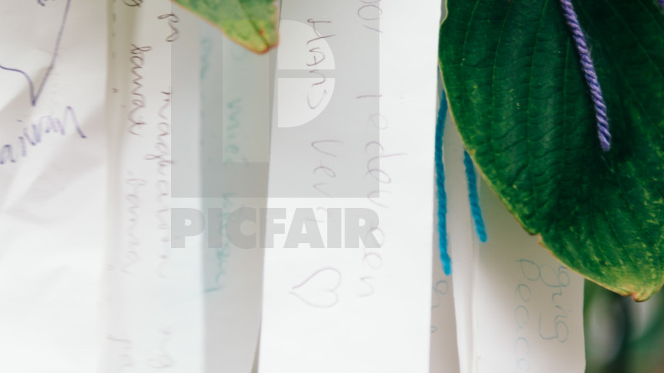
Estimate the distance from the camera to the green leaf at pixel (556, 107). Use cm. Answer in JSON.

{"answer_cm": 21.6}

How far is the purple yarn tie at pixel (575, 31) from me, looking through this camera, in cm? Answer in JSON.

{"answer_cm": 21.7}

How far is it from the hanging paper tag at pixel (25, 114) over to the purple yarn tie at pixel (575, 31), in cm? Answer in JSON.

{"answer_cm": 11.1}

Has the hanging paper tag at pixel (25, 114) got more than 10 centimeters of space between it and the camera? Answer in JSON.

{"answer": true}

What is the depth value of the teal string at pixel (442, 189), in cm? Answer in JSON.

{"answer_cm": 22.5}

